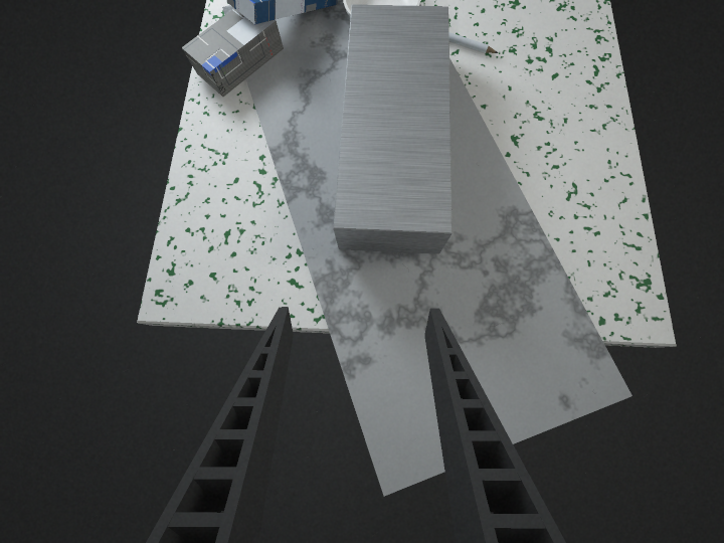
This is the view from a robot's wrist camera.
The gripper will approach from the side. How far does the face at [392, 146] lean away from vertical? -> approximately 90°
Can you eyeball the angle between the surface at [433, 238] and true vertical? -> approximately 0°
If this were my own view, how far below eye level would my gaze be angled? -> approximately 75°
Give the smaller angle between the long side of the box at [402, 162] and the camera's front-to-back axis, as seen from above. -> approximately 8°
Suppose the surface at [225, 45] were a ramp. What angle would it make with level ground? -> approximately 0°
